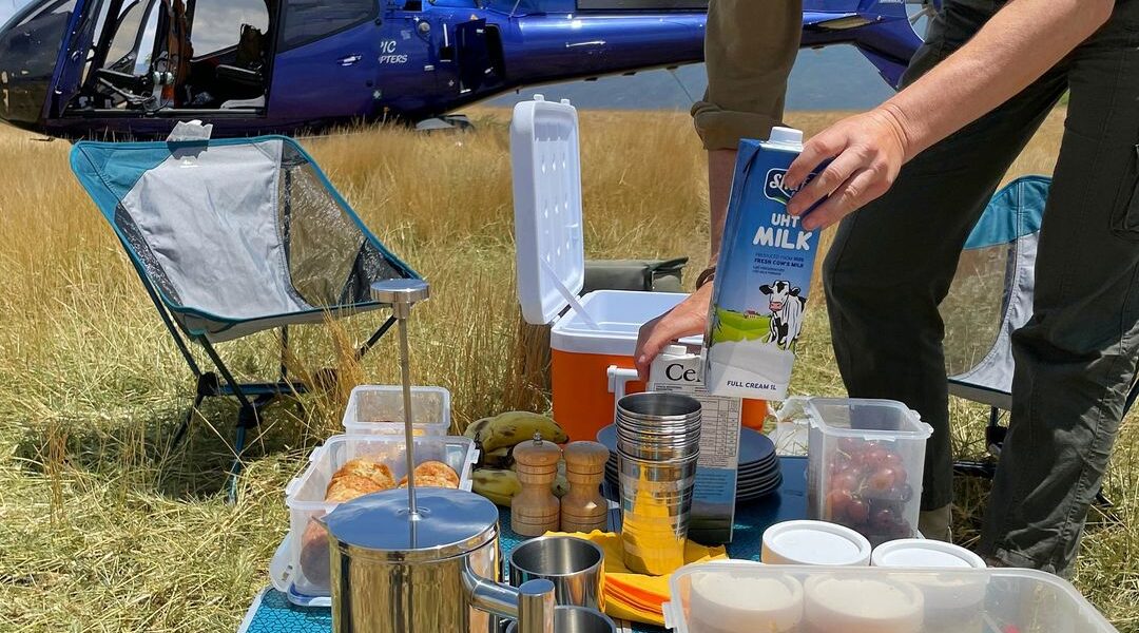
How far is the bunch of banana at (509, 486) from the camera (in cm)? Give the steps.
Edges: (472, 487), (565, 489)
Real span ≈ 14.1 cm
Apparent span = √((565 − 472)² + (489 − 487)²) = 93 px
Focal length ≈ 920 px
Depth = focal length × real span ÷ apparent span = 920 × 14.1 ÷ 93 = 139.5 cm
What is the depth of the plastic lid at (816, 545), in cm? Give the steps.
Edges: (761, 541), (871, 545)
Real span ≈ 11.9 cm
Apparent span = √((871 − 761)² + (545 − 541)²) = 110 px
Depth = focal length × real span ÷ apparent span = 920 × 11.9 ÷ 110 = 99.5 cm
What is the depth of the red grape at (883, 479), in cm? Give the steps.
Edges: (866, 480), (905, 478)
Real span ≈ 4.8 cm
Apparent span = √((905 − 866)² + (480 − 478)²) = 39 px
Depth = focal length × real span ÷ apparent span = 920 × 4.8 ÷ 39 = 113.2 cm
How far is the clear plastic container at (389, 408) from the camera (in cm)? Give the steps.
Edges: (345, 409), (451, 411)
Real span ≈ 17.8 cm
Apparent span = √((451 − 345)² + (411 − 409)²) = 106 px
Depth = focal length × real span ÷ apparent span = 920 × 17.8 ÷ 106 = 154.5 cm
